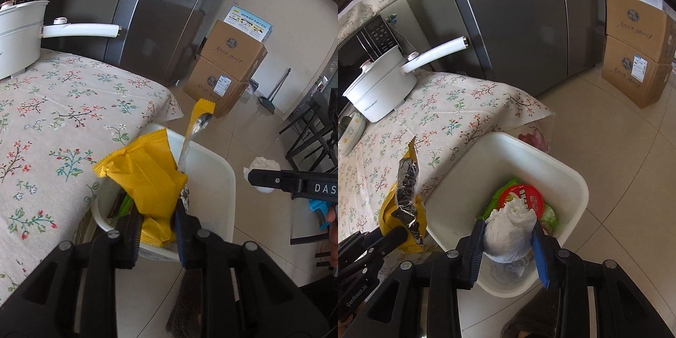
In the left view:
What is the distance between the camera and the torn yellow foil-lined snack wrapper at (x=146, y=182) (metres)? 0.102 m, roughly.
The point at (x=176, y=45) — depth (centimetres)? It's 62.8 cm away.
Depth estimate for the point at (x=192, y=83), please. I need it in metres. Roughly 0.980 m from the viewpoint.
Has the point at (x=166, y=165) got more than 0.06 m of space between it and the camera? Yes.
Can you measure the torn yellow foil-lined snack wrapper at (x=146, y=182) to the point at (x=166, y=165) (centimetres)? Best guess: 2.3 cm.
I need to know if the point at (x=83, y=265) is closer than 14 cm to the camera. Yes.
